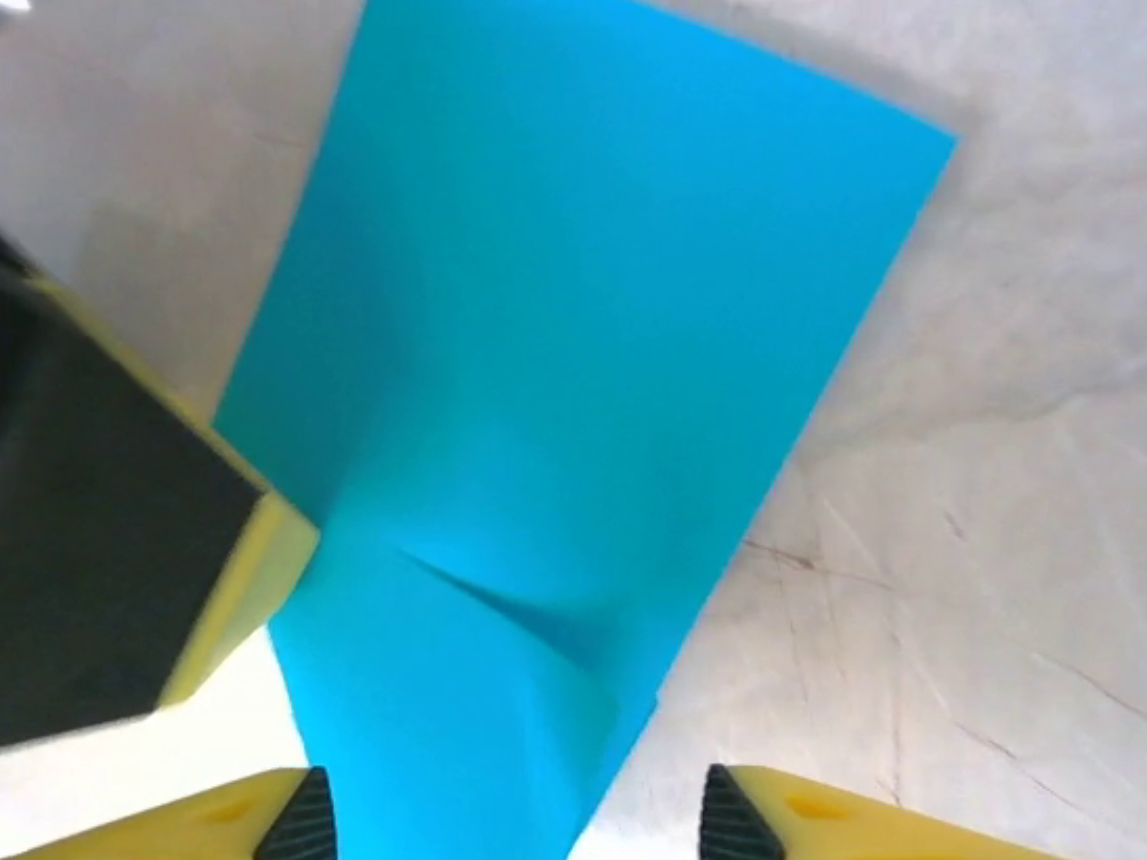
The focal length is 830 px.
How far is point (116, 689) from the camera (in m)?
0.108
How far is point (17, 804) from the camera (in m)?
0.173
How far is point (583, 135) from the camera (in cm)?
13.4
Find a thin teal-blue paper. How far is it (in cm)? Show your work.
Position in the image: (594, 242)
Endpoints: (248, 344), (709, 589)
Apparent size = √((709 − 248)² + (589 − 344)²) = 522 px
Physical size ≈ 9.3 cm
Depth = focal length × physical size ÷ apparent size = 830 × 9.3 ÷ 522 = 14.8 cm
